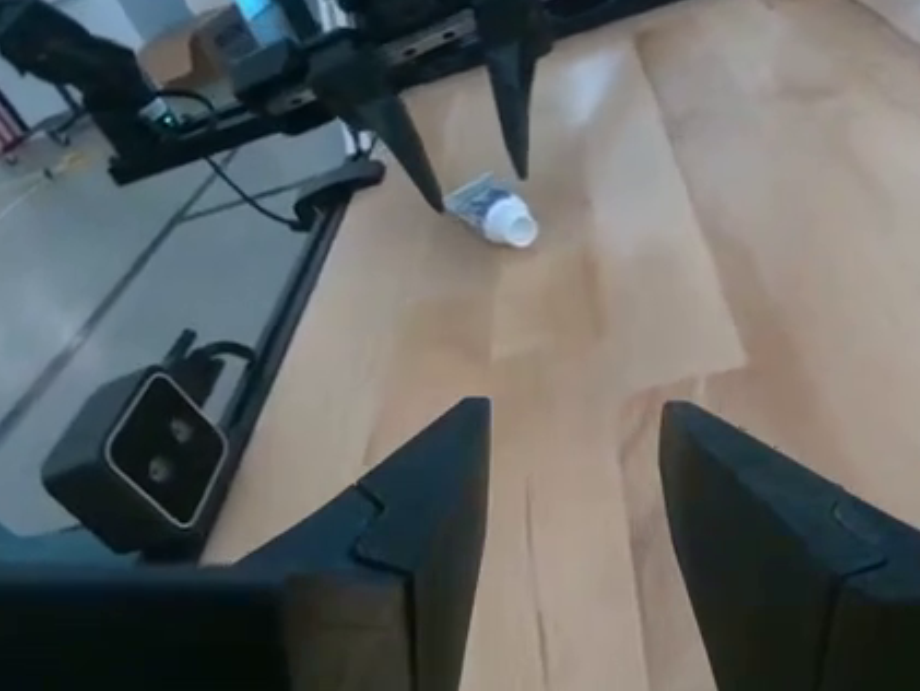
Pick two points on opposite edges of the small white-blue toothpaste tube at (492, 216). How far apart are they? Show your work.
Physical size ≈ 2.4 cm
Edges: (480, 233), (512, 191)
Size in pixels = sqrt((512 - 480)^2 + (233 - 191)^2) = 53 px
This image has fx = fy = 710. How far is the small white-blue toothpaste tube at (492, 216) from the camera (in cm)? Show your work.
Depth = focal length * physical size / size in pixels = 710 * 2.4 / 53 = 32.2 cm
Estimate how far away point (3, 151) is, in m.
4.60
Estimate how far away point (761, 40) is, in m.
0.44
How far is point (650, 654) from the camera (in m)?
0.17
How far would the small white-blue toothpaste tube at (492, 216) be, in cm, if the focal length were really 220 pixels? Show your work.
Depth = focal length * physical size / size in pixels = 220 * 2.4 / 53 = 10.0 cm
